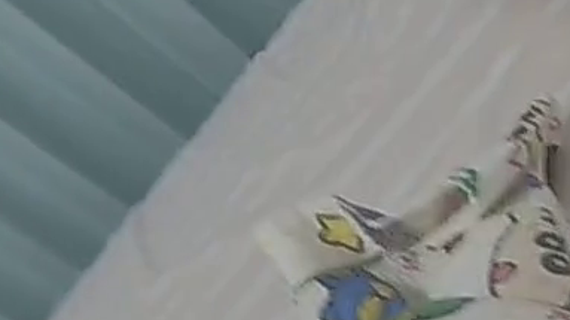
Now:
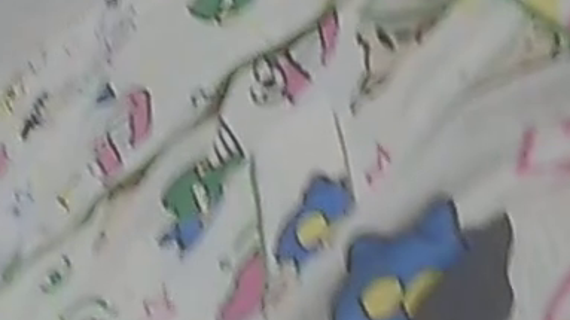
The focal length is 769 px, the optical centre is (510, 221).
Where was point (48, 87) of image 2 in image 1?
out of view
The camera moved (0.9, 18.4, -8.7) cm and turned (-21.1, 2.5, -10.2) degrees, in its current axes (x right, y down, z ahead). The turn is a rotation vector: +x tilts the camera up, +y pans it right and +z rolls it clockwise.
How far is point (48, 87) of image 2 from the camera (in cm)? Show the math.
Same point in image 1: out of view, so can't triangulate
Depth by eye ~ 49.2 cm
